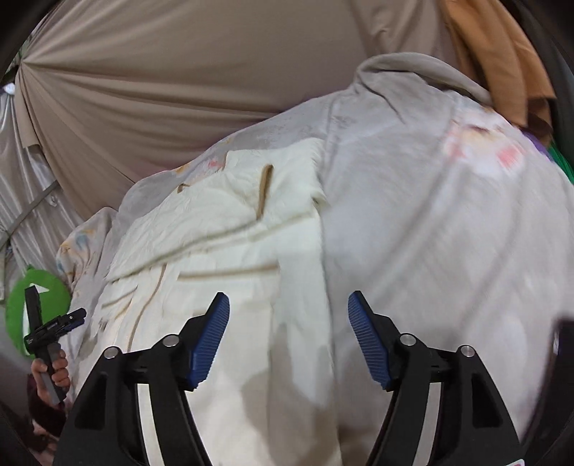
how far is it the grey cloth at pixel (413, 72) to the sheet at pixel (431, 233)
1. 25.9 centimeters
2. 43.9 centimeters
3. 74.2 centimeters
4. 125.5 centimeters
2. 43.9 centimeters

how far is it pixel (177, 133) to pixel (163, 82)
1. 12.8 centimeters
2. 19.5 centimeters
2. 19.5 centimeters

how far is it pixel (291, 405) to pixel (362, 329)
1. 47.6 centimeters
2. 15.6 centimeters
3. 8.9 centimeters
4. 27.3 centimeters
3. 8.9 centimeters

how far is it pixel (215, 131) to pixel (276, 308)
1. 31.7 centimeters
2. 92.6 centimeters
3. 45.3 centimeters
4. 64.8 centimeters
4. 64.8 centimeters

